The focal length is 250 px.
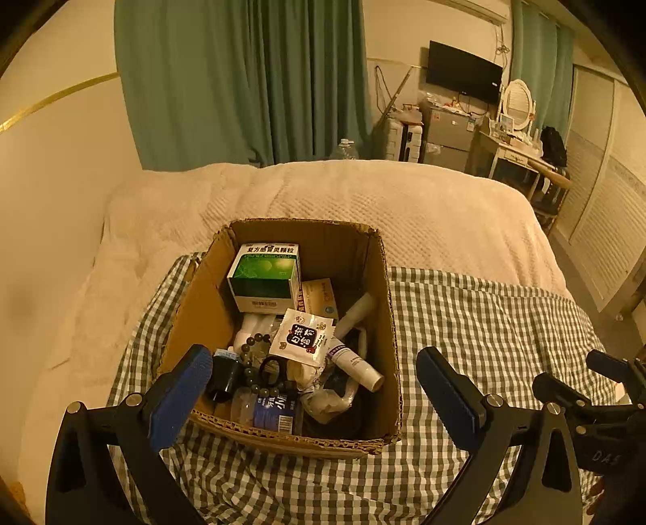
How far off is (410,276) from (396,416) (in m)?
0.314

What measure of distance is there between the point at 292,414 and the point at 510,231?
66.1cm

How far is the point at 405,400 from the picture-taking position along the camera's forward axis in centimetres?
31.0

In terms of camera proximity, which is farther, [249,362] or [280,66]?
[280,66]

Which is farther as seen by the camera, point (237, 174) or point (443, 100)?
point (443, 100)

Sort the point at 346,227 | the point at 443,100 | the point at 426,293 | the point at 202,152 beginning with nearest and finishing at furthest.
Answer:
1. the point at 346,227
2. the point at 426,293
3. the point at 202,152
4. the point at 443,100

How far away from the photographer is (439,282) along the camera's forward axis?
43.3 cm

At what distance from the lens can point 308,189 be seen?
55.7 cm

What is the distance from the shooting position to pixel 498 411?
0.056 metres

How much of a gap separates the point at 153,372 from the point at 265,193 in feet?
1.493

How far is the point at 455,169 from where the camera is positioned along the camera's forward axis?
1670 mm

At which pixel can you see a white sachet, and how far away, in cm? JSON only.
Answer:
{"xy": [303, 337], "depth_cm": 27.1}

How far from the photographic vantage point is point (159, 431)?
0.184 ft

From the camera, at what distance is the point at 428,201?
1.708ft

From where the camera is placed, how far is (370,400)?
0.240 m

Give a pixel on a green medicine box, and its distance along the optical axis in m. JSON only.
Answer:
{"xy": [265, 277], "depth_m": 0.316}

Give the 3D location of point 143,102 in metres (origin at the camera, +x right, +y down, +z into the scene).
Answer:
(-0.738, -0.737, 0.670)

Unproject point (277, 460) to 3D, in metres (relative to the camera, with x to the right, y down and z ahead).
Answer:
(-0.048, 0.241, 0.248)

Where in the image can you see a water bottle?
(346, 151)

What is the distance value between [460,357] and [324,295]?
26.1 centimetres

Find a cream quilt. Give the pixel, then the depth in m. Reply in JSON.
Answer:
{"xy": [363, 194], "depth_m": 0.533}

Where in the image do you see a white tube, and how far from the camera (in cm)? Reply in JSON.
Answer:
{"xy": [355, 361], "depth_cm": 23.5}

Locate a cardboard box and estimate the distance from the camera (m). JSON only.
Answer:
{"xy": [189, 306], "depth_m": 0.260}
